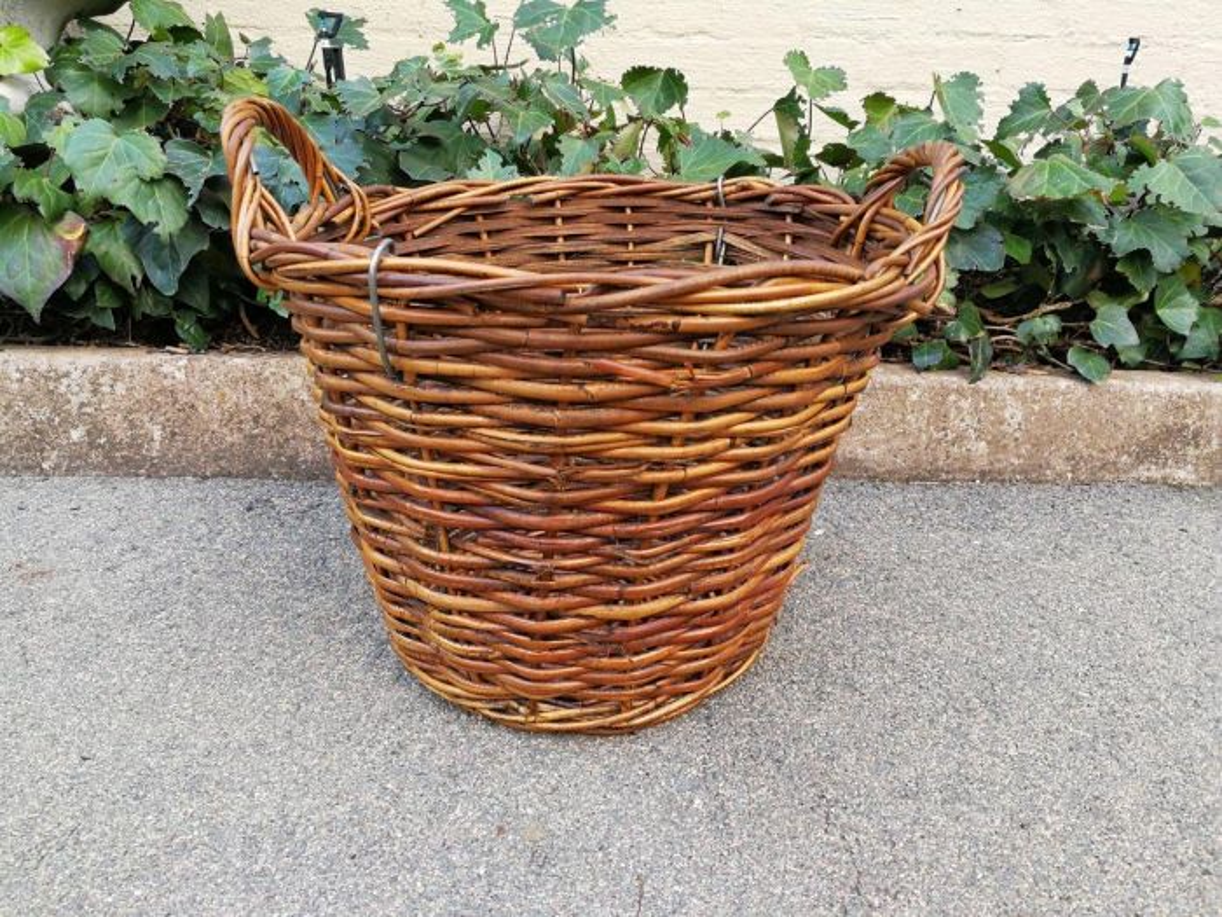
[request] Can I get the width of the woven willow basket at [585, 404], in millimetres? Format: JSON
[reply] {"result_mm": 449}
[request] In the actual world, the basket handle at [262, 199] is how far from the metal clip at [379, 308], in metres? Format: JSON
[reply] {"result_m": 0.239}
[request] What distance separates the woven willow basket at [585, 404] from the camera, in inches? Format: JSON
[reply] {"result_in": 41.4}
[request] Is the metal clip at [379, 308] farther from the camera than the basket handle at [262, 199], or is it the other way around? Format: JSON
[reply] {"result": "basket handle"}
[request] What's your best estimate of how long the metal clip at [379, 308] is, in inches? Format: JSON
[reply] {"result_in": 3.9}
